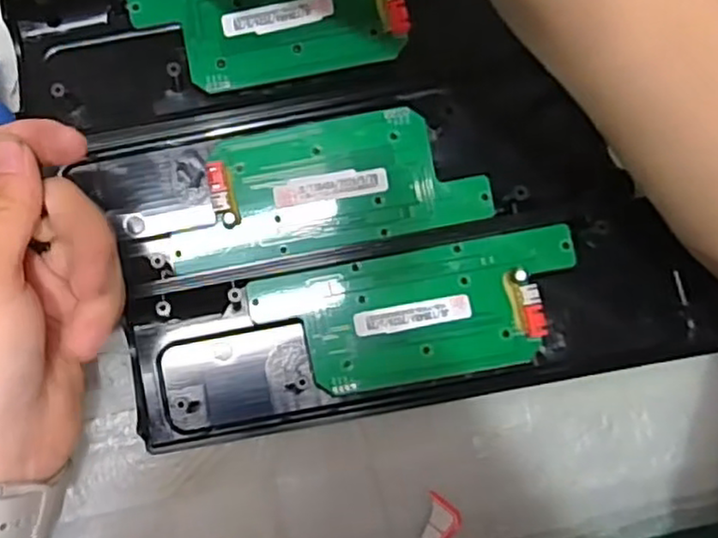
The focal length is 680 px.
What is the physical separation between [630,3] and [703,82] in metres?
0.035

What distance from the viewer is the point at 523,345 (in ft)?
0.999

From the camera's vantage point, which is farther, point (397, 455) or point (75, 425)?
point (397, 455)

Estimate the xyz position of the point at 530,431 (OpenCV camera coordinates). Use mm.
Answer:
(70, 71, 313)

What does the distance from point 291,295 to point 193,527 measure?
0.361 feet

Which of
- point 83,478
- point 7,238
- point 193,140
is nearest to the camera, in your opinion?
point 7,238

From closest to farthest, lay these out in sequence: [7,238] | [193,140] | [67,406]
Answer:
[7,238]
[67,406]
[193,140]

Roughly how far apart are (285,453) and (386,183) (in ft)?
0.411

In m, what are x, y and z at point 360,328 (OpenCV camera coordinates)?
(-0.002, 0.026, 0.295)

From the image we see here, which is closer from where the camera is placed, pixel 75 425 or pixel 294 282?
pixel 75 425

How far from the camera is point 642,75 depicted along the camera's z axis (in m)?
0.227

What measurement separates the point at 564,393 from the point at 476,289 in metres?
0.061

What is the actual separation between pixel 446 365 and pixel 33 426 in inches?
6.69

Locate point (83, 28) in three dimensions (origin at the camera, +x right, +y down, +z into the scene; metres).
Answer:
(-0.126, -0.109, 0.297)

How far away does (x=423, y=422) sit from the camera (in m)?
0.305

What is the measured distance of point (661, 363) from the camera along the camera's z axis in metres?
0.326

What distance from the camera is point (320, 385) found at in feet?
0.951

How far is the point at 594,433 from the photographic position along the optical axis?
1.038ft

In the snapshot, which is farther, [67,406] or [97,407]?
[97,407]

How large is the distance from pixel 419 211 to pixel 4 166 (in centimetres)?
17.1

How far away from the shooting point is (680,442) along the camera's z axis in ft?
1.064

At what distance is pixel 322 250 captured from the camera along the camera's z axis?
0.977 feet

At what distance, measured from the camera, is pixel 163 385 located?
0.929 ft
